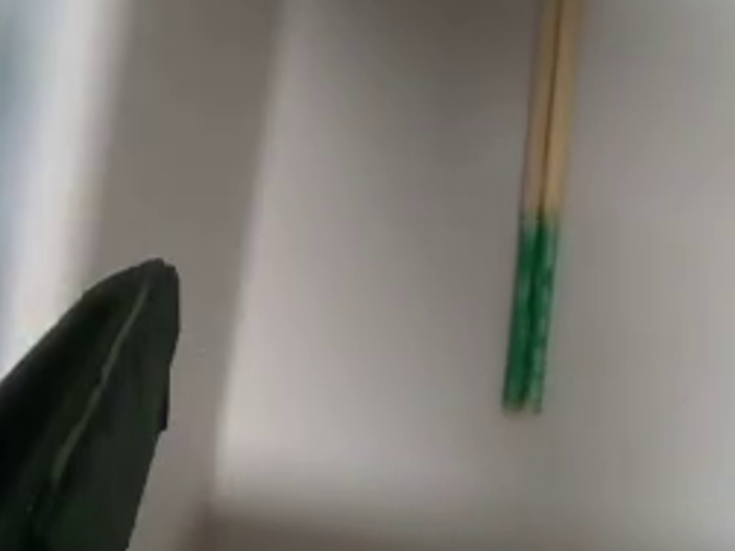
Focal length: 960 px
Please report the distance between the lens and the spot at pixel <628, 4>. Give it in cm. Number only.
32.0
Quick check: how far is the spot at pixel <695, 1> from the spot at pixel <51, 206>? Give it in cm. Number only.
21.2
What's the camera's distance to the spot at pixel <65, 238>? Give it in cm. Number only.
24.9
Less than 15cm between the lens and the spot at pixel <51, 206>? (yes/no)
no
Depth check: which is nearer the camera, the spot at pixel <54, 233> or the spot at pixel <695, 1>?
spot at pixel <54, 233>
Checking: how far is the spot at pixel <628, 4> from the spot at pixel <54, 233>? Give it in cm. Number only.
19.8
